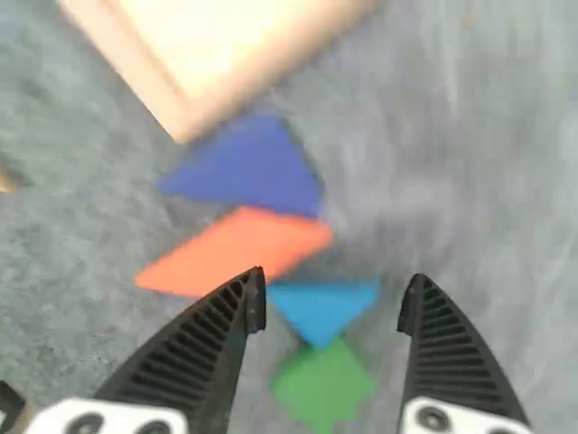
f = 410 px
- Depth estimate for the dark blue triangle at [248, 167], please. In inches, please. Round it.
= 6
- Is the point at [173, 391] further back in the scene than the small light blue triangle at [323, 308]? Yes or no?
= No.
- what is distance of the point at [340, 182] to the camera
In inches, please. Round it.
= 7
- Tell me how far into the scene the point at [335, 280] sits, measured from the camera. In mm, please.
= 178
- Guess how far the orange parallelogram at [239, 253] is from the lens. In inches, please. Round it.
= 6
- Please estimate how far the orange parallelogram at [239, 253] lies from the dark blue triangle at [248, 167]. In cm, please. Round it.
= 3
